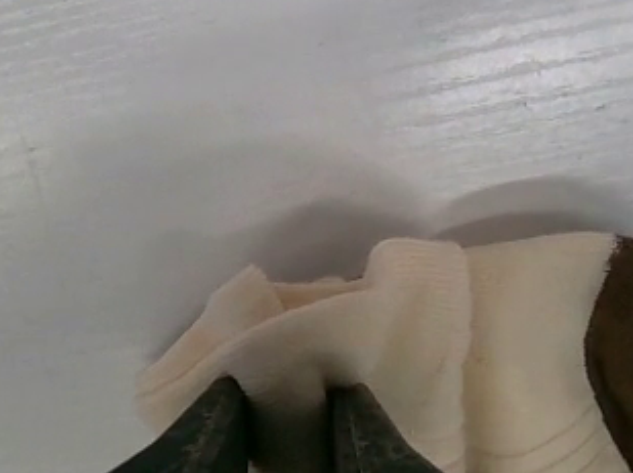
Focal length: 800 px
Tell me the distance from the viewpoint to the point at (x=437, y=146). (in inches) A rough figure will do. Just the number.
6

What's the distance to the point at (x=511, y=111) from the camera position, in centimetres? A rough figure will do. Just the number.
15

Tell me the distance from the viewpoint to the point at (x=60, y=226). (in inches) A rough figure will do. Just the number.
6

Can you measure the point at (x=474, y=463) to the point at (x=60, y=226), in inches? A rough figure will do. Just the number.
4

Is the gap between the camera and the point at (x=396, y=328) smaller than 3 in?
No.

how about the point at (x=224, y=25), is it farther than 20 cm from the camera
No.

